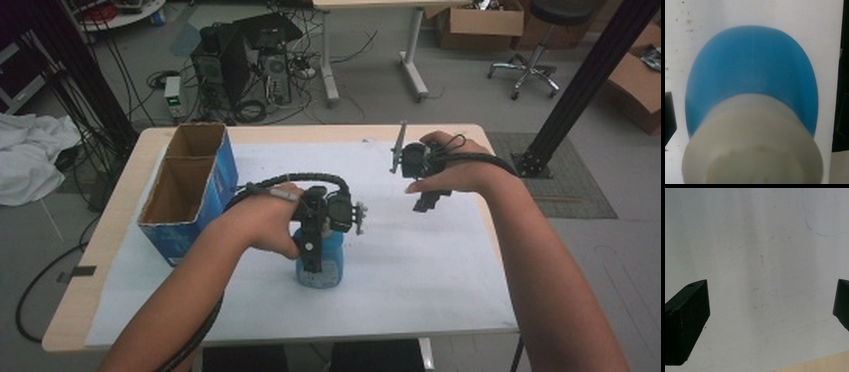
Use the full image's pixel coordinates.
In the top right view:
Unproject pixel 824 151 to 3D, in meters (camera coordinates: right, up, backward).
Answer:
(0.100, -0.089, -0.259)

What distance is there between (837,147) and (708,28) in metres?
0.381

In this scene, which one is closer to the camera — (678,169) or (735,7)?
(735,7)

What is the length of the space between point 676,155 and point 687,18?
0.677ft

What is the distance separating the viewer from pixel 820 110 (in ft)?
0.786

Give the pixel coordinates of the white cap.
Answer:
(753, 149)

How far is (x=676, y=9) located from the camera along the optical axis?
193mm

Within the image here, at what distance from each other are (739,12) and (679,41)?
3.35 inches

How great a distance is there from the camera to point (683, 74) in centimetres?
21.6

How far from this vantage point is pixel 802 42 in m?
0.212

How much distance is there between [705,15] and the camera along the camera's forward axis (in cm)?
19.7

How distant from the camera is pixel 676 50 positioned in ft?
0.676

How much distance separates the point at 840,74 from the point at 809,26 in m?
0.212

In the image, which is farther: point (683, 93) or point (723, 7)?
point (683, 93)

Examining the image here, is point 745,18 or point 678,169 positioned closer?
point 745,18

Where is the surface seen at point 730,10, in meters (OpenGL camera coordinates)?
(-0.032, 0.098, -0.197)

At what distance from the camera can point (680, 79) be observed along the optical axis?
0.217 metres

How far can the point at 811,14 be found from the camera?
20.4 cm
